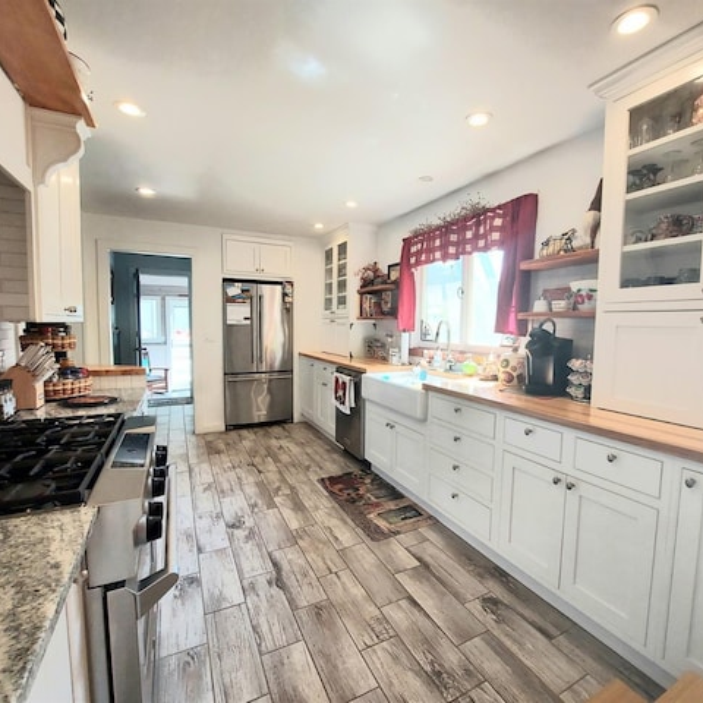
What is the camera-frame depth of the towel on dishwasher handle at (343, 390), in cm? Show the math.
Edges: (343, 373), (345, 414)
Real size parallel to the image plane ≈ 37.4 cm
Size in the image = √((345 - 343)² + (414 - 373)²) = 41 px
Focal length ≈ 380 px
Depth = focal length · real size / size in the image = 380 · 37.4 / 41 = 346.6 cm
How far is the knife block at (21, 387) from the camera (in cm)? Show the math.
Edges: (21, 366), (21, 410)
Real size parallel to the image plane ≈ 20.1 cm
Size in the image = 410 - 366 = 44 px
Depth = focal length · real size / size in the image = 380 · 20.1 / 44 = 173.6 cm
